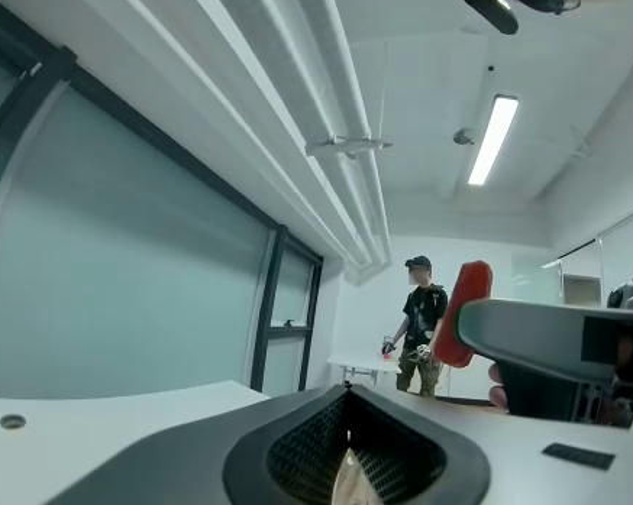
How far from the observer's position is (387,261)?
3.109m

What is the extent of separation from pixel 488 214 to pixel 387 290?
2103 mm

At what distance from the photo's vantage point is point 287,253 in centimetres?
204.7

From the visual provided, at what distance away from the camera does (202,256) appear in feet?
3.991

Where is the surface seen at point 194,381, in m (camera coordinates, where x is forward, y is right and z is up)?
(1.114, -0.756, -0.742)

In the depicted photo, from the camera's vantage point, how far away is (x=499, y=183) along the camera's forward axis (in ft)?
8.733

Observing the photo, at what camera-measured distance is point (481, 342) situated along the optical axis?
8.4 cm

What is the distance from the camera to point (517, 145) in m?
1.931

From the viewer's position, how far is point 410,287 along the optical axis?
2.995 m

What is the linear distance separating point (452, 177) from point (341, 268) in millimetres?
2060

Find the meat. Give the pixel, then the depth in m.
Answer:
(471, 282), 0.102 m

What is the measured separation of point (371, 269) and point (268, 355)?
207.1 centimetres

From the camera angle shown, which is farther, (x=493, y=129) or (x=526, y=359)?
(x=493, y=129)

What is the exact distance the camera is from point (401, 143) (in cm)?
245.3

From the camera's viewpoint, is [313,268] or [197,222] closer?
[197,222]

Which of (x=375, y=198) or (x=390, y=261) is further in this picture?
(x=390, y=261)

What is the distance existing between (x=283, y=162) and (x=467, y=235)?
3.005 metres

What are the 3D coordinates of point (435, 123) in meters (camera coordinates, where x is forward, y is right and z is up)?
(2.059, 1.242, 1.465)
